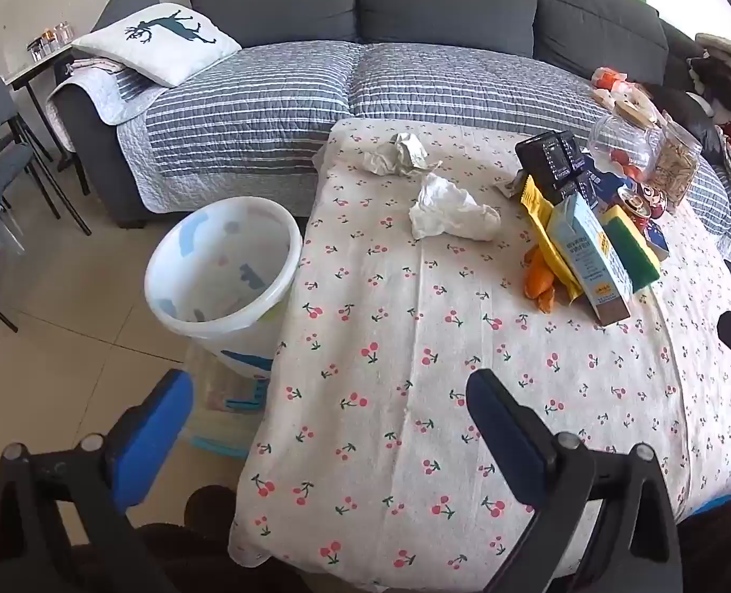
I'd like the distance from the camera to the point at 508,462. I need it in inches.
Looks like 3.0 in.
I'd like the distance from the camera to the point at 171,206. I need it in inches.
Looks like 27.2 in.
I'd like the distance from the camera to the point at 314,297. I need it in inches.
Looks like 11.4 in.
